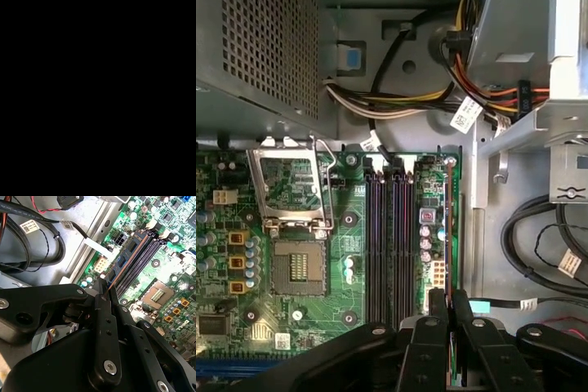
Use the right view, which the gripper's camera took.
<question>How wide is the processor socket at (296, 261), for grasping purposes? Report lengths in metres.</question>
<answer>0.041 metres.</answer>
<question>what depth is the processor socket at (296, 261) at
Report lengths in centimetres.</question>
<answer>24.0 centimetres.</answer>
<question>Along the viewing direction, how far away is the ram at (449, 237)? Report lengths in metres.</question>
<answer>0.231 metres.</answer>
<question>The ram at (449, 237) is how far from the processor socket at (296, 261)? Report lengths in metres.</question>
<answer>0.116 metres.</answer>
